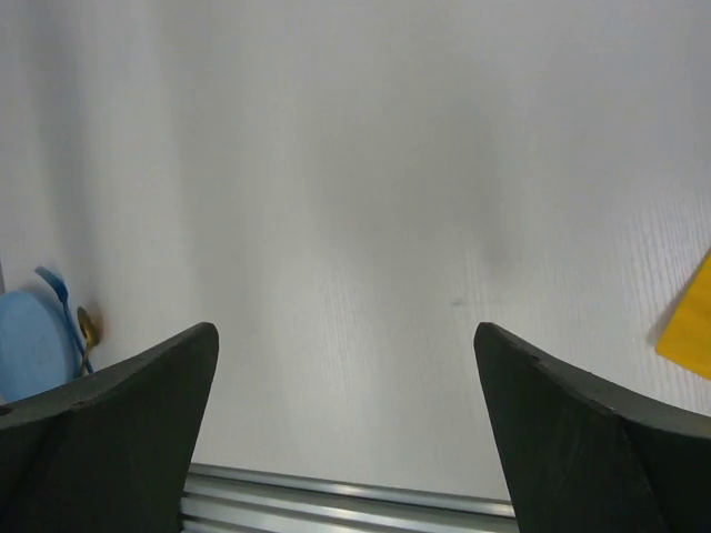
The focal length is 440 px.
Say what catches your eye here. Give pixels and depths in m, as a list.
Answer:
- blue plate [31, 353]: 0.657 m
- blue fork [60, 291]: 0.618 m

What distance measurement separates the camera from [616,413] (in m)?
0.075

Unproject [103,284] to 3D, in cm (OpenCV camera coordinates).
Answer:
(-33.4, 1.9, 57.3)

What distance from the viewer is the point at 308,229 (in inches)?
16.72

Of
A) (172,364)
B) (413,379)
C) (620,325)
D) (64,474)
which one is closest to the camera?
(64,474)

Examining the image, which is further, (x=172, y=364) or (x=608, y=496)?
(x=172, y=364)

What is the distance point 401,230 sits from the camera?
15.08 inches

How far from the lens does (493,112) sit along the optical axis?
0.341 metres

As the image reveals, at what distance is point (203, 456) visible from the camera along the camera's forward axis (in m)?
0.520

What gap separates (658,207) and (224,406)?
1.499ft

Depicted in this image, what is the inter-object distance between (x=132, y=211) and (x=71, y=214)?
0.417ft

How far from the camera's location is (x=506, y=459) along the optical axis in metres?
0.121

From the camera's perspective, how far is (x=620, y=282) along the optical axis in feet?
1.028

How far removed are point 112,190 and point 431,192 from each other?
41.6 cm

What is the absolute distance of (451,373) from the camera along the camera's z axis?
0.375 metres

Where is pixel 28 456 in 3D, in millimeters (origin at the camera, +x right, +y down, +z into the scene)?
(-47, 27, 62)

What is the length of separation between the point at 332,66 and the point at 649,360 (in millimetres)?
355

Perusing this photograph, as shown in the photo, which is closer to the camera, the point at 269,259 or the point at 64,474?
the point at 64,474
